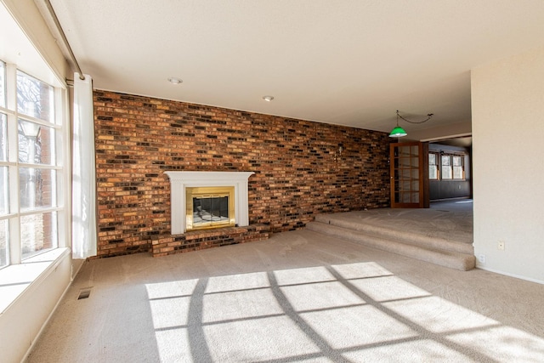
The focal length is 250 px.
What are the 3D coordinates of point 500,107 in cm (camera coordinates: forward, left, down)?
(314, -283, -92)

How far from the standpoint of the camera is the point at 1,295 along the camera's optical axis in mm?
1696

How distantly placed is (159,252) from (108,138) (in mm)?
2035

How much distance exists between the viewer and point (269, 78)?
3.64 m

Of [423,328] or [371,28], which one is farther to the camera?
[371,28]

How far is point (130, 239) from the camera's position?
424 cm

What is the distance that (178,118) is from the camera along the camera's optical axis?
15.2 feet

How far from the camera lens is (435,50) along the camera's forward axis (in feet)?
9.50

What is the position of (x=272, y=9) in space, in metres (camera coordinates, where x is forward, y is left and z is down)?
(2.17, 0.00, -1.47)

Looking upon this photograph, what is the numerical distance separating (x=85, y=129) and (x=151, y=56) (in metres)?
1.16

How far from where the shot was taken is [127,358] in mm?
1763

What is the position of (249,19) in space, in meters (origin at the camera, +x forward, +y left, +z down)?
(2.30, 0.21, -1.48)

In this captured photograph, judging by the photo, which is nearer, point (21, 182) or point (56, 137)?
point (21, 182)

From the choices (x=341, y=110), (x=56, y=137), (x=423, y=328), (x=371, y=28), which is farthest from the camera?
(x=341, y=110)

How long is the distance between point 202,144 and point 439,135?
6458mm

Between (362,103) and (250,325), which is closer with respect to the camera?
(250,325)

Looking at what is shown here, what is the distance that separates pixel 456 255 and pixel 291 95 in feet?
11.3

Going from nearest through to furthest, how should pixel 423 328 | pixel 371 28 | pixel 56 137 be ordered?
1. pixel 423 328
2. pixel 371 28
3. pixel 56 137

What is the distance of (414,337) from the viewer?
1.92 meters

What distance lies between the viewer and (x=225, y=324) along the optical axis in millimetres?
2150

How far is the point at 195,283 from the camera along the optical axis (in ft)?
9.86

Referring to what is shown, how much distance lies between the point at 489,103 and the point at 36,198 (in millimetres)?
5346

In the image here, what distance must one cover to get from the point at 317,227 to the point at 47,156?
483 centimetres
